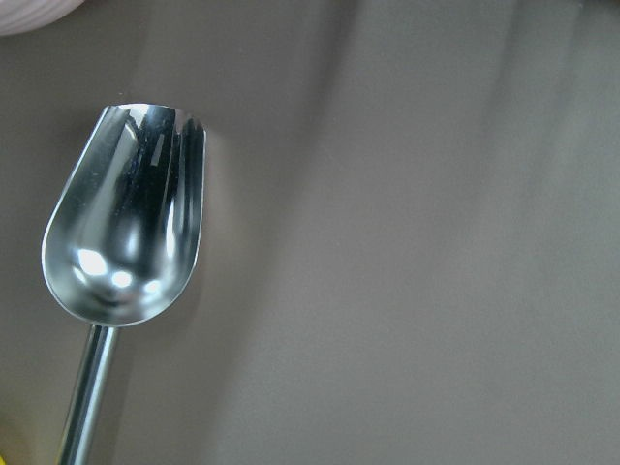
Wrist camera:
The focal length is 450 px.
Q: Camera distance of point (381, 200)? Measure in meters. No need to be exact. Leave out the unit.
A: 0.31
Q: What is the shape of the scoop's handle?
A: Straight and rod-like
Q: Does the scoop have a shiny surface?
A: Yes, it does.
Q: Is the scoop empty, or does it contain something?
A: The scoop is empty.
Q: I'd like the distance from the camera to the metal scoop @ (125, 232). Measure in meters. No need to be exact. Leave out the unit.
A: 0.29
